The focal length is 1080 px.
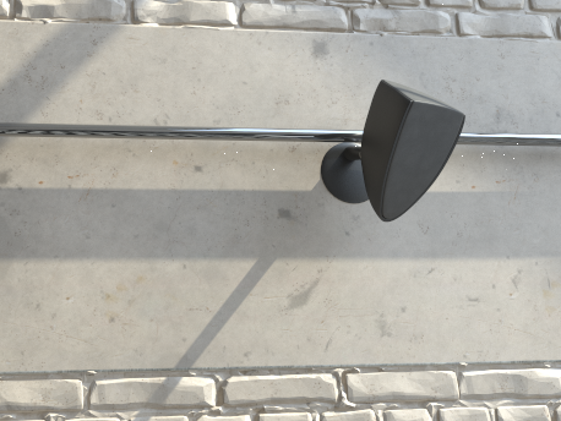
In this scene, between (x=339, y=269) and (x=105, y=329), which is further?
(x=339, y=269)

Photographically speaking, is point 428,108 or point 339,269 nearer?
point 428,108

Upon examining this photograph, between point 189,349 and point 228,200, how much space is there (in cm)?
34

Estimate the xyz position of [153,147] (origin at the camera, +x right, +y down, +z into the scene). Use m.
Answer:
(-0.28, -0.14, 2.40)

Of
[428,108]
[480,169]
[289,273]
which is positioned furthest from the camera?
[480,169]

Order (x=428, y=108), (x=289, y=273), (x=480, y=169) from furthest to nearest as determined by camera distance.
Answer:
1. (x=480, y=169)
2. (x=289, y=273)
3. (x=428, y=108)

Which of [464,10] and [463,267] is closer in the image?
[463,267]

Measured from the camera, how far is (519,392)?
8.18 ft

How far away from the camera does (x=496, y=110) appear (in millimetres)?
2648

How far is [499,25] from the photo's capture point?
8.91 feet

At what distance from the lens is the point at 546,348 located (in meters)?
2.53

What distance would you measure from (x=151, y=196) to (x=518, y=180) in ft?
2.88

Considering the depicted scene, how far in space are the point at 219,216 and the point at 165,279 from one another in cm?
19

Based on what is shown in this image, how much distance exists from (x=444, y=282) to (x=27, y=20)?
111 centimetres

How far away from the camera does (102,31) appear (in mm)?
2427

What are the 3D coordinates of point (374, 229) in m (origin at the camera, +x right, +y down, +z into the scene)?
(0.21, 0.04, 2.49)

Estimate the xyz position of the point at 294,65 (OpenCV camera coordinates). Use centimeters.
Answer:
(3, -34, 254)

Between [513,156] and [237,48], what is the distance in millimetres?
706

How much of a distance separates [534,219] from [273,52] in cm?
72

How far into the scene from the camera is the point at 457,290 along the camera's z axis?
8.23ft

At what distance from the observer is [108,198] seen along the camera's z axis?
7.67ft

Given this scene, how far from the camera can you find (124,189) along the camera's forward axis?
2.35 m

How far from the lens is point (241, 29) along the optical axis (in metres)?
2.52
